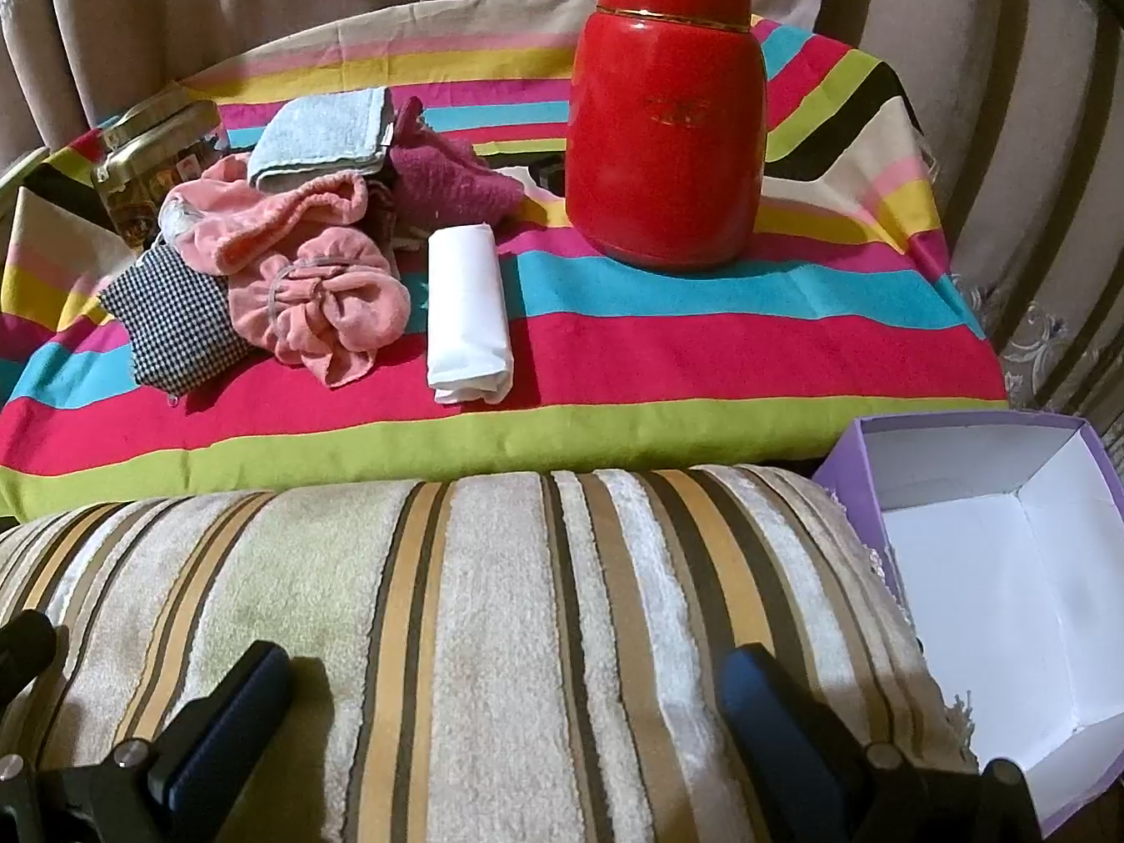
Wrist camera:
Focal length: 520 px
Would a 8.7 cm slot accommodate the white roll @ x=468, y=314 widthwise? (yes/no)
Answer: Yes
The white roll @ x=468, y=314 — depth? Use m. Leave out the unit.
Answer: 0.255
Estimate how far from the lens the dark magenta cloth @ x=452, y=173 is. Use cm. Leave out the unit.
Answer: 28.2
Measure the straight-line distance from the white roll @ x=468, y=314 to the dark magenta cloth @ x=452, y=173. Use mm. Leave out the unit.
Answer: 117
